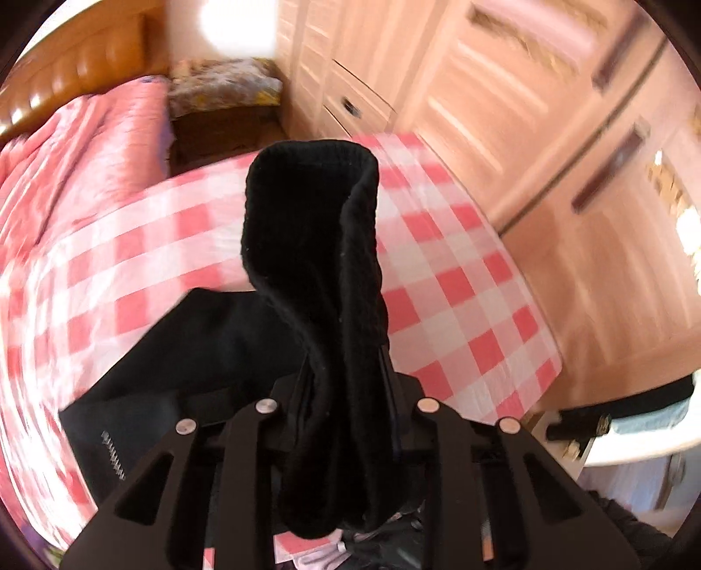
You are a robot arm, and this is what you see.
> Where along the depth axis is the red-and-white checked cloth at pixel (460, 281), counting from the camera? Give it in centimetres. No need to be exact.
41 cm
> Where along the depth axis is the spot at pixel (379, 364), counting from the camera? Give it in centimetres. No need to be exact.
11 cm
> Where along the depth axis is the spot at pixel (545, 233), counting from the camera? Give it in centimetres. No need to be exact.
39 cm
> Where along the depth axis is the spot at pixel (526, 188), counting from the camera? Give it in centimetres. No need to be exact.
40 cm
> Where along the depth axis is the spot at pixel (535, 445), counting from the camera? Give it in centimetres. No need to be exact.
6 cm
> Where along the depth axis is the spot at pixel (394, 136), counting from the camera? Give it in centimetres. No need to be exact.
53 cm
